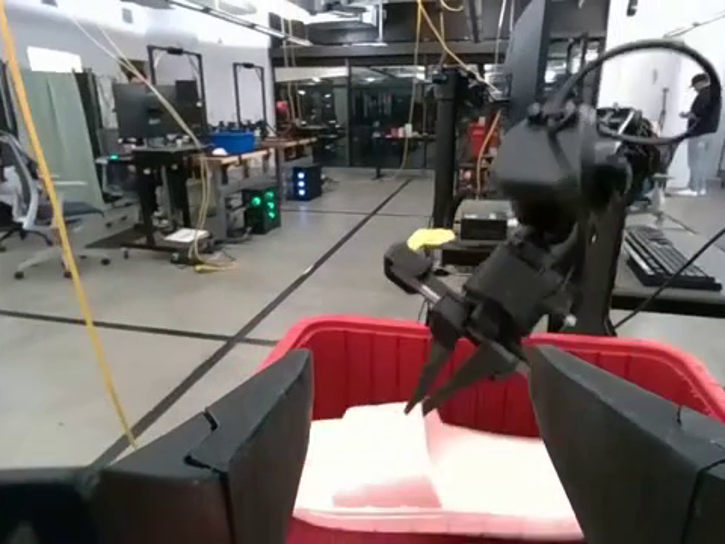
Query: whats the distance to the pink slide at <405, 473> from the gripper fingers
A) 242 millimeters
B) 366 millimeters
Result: A)
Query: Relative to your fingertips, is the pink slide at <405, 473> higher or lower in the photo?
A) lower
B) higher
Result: A)
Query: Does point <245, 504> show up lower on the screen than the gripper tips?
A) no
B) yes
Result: B)
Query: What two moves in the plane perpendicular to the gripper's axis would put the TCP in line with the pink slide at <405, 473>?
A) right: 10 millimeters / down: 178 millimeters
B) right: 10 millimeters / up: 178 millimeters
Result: A)
